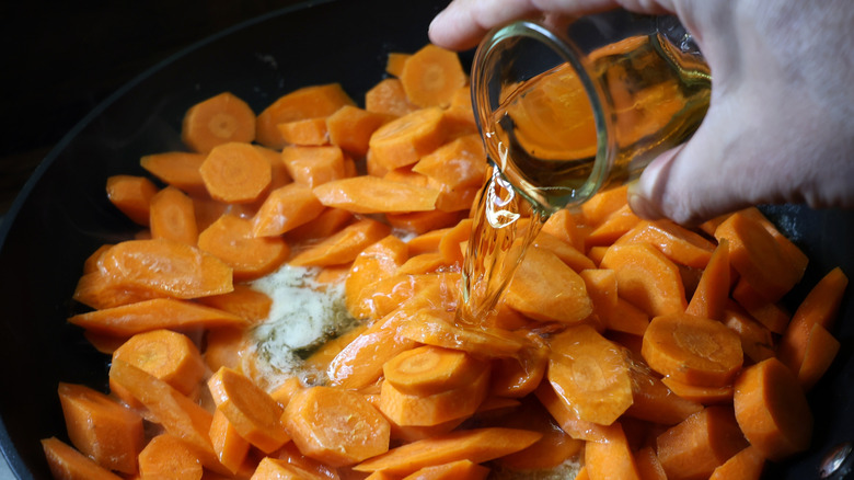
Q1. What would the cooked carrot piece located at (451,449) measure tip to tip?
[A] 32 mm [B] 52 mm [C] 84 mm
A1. B

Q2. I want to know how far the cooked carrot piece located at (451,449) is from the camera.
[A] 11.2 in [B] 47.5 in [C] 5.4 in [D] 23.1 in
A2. A

